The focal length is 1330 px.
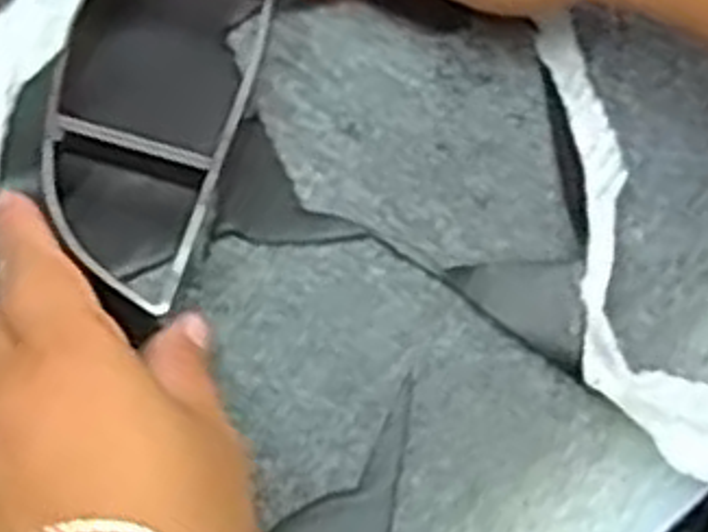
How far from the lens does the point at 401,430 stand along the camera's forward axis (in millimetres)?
407

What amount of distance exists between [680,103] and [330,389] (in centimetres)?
16.3

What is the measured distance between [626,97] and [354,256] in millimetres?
115

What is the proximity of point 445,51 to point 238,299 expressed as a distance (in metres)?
0.12

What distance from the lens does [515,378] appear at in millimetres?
415

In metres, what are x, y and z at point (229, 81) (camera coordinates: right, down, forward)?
(-0.042, -0.063, 0.451)

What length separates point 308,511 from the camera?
389 mm

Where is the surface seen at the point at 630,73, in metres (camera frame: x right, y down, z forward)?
(0.096, -0.067, 0.473)

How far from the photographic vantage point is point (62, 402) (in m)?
0.32

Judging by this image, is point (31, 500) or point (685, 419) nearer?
point (31, 500)

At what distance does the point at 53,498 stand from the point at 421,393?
13.8 cm

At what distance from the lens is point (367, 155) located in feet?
1.47

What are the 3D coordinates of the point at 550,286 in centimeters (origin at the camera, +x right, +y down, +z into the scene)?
(6.1, 0.6, 42.8)

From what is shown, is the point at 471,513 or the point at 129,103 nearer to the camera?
the point at 471,513

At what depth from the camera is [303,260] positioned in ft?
1.40

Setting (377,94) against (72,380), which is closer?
(72,380)

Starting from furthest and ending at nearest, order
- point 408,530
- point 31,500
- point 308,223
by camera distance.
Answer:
1. point 308,223
2. point 408,530
3. point 31,500

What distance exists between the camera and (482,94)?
0.46m

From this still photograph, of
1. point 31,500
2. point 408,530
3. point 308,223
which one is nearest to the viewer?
point 31,500

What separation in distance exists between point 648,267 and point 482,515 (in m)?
0.10

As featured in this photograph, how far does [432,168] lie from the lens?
447 millimetres

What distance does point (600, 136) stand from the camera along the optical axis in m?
0.45

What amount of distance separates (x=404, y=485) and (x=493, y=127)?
5.11 inches
